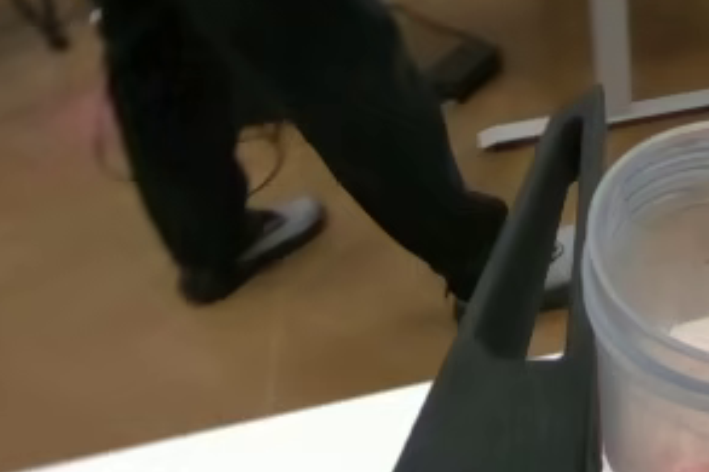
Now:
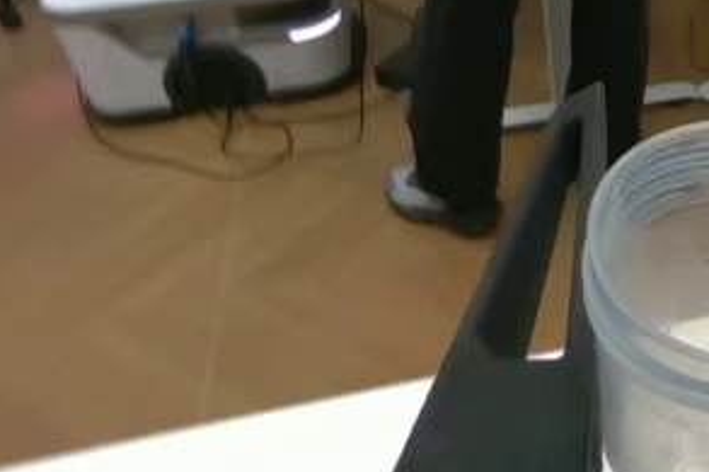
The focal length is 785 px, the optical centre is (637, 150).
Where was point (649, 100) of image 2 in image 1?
[693, 104]
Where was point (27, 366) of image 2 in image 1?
[91, 379]
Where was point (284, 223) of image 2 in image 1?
[337, 234]
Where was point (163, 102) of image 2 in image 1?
hidden
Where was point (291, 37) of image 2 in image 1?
hidden
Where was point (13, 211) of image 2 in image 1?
[68, 227]
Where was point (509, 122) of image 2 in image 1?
hidden
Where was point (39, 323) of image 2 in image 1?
[100, 336]
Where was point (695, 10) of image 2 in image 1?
out of view
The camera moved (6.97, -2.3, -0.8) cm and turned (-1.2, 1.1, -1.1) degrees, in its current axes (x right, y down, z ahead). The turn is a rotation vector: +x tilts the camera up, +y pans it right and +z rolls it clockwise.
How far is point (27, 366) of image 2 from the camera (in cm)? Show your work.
Same point in image 1: (91, 379)
Lens distortion: too large to triangulate
Depth ≈ 121.6 cm
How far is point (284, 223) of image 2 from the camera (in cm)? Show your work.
Same point in image 1: (337, 234)
Lens distortion: small
Without the rotation = (337, 234) rotated by (1.2, -1.1, 1.1) degrees = (319, 212)
Disparity in x = 319 - 284 = 35 px
Pixels from centre = 319 - 637 = -318 px
Depth = (focal length × move right - pixels from centre × move ahead) / disparity = (785 × 6.97 - (-318) × (-0.8)) / 35 = (5471.45 - 254.4) / 35 = 5217.05 / 35 = 149.1 cm
